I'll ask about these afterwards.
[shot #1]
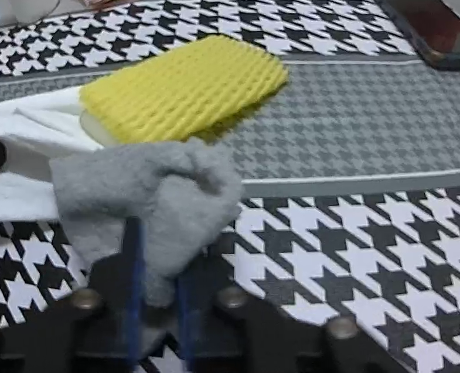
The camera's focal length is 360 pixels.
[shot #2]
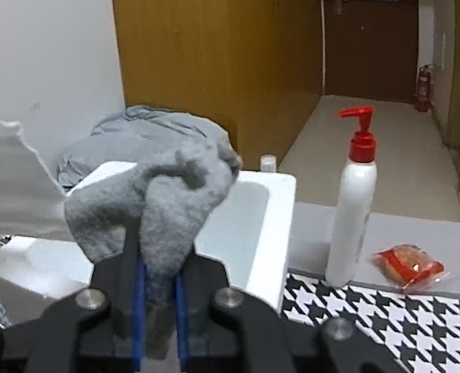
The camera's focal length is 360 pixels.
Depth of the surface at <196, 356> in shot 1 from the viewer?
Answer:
approximately 7.3 cm
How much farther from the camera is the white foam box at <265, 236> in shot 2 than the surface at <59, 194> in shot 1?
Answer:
10.0 cm
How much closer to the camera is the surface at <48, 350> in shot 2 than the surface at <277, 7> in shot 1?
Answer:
23.5 cm
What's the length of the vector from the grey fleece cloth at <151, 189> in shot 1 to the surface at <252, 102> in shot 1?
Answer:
approximately 10.6 cm
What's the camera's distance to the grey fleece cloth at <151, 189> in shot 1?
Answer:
approximately 11.7 cm
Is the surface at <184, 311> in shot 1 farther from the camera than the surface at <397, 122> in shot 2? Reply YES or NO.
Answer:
NO
